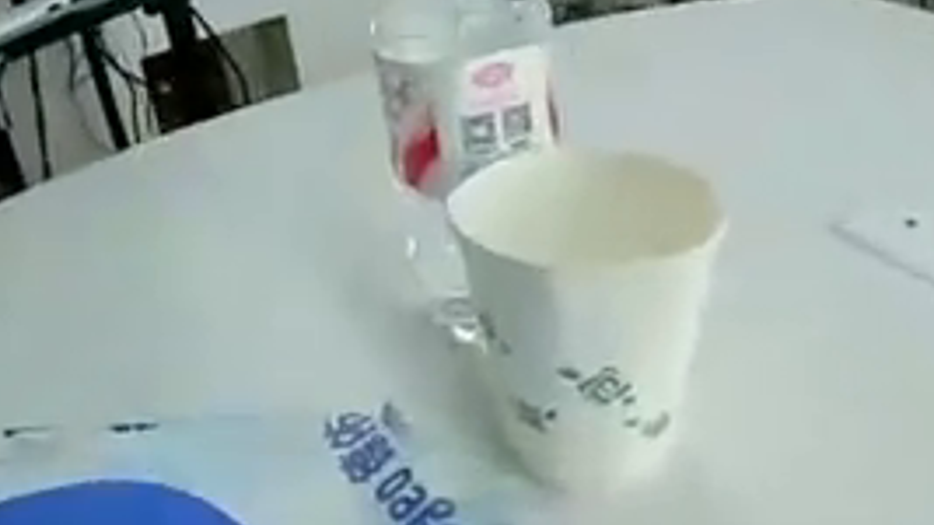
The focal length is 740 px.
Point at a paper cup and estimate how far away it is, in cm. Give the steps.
Pixel: (585, 243)
Edges: (571, 151), (644, 475)
Apparent size = √((644 - 571)² + (475 - 151)²) = 332 px
True size ≈ 10.2 cm
Distance from the camera = focal length × true size / apparent size = 740 × 10.2 / 332 = 22.7 cm
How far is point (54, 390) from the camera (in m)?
0.30
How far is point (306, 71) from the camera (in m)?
1.97
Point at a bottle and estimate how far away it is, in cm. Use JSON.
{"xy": [460, 29], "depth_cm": 22.2}
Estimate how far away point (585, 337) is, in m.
0.18
